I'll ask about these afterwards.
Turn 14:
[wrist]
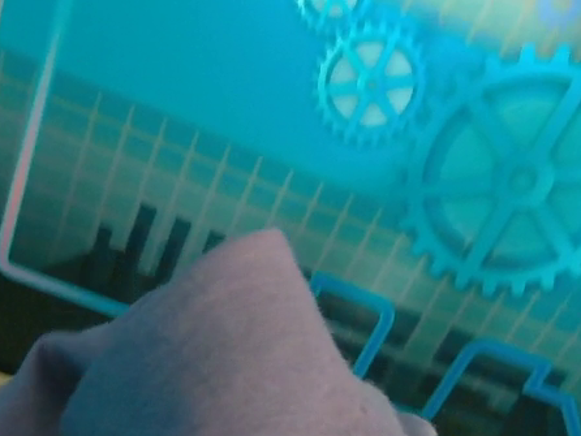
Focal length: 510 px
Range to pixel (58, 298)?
61.6 centimetres

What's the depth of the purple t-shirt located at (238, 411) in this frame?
6.4 centimetres

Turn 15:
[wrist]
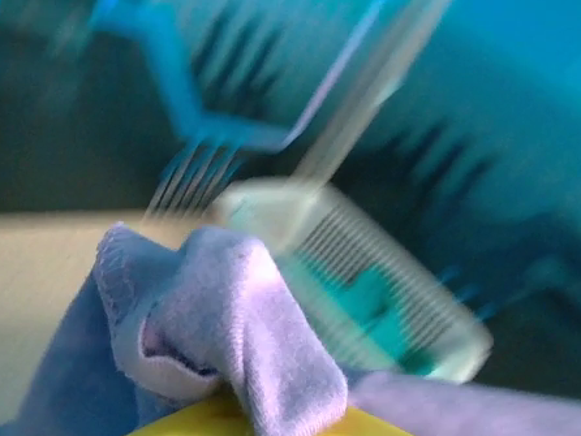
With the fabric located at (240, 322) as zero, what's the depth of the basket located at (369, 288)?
67.4 centimetres

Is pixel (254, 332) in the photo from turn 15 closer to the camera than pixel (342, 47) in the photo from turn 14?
yes

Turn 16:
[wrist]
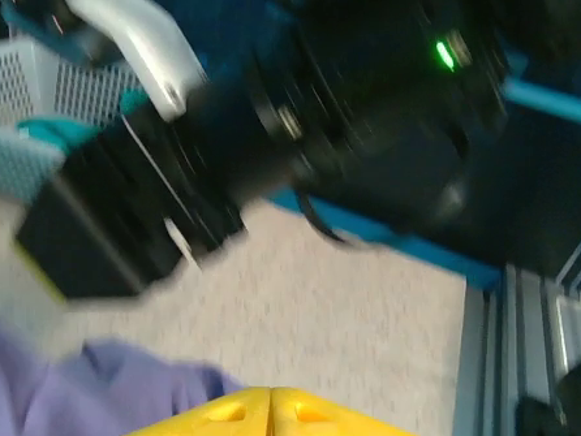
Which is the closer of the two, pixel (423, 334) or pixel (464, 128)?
pixel (464, 128)

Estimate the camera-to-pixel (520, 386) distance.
48.1 centimetres

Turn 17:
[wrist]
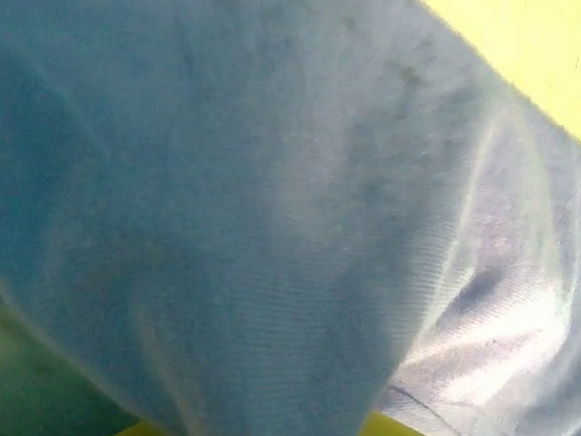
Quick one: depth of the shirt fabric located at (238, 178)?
11.1 centimetres

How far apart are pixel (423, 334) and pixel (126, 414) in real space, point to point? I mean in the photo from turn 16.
31.3 centimetres

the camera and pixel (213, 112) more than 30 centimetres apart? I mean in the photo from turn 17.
no

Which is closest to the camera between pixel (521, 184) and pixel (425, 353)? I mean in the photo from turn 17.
pixel (425, 353)

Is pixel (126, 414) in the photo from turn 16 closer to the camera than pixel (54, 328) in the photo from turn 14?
yes

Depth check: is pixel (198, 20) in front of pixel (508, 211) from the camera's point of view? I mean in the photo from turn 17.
yes

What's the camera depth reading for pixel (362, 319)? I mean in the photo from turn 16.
51.1 centimetres

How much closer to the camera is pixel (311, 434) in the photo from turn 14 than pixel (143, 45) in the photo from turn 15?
44.3 centimetres

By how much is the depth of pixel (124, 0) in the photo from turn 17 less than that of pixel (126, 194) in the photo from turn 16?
7.4 centimetres

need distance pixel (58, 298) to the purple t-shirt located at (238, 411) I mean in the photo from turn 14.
62.5 centimetres

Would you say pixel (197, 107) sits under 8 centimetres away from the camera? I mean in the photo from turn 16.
no

